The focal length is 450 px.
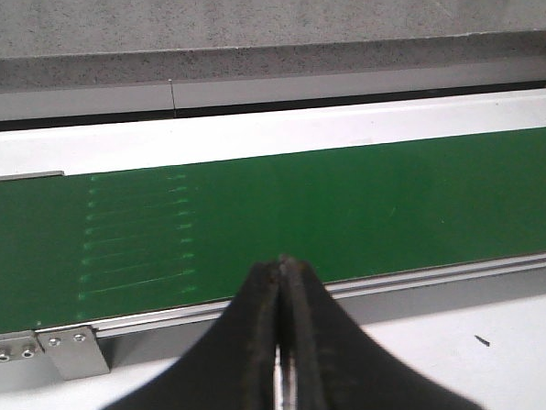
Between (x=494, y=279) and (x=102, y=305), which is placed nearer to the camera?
(x=102, y=305)

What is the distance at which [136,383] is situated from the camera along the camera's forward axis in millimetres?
345

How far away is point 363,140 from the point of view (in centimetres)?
55.7

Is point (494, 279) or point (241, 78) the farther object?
point (241, 78)

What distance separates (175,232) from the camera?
360 millimetres

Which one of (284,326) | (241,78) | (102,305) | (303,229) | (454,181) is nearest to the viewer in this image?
(284,326)

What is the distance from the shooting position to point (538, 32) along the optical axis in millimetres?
588

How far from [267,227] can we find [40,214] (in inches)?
7.22

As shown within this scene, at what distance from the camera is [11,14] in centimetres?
54.4

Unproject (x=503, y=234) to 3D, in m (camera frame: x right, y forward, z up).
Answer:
(0.189, 0.371, -0.024)

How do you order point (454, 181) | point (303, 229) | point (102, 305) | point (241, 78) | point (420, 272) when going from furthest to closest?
point (241, 78) → point (454, 181) → point (303, 229) → point (420, 272) → point (102, 305)

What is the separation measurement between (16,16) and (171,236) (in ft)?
1.26

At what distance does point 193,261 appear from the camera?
0.34 meters

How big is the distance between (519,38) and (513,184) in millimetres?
289

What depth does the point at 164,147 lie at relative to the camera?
533 mm

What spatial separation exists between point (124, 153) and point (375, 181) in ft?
0.96

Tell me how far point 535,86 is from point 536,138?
0.858 feet

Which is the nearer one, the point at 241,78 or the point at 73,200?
the point at 73,200

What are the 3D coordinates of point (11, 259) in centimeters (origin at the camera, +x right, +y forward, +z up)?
(-19.3, 33.8, -4.0)

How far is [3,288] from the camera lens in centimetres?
32.0

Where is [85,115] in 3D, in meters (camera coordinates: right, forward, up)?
(-0.232, 0.558, 0.111)

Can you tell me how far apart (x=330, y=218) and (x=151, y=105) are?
12.10 inches

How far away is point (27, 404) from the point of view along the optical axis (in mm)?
333
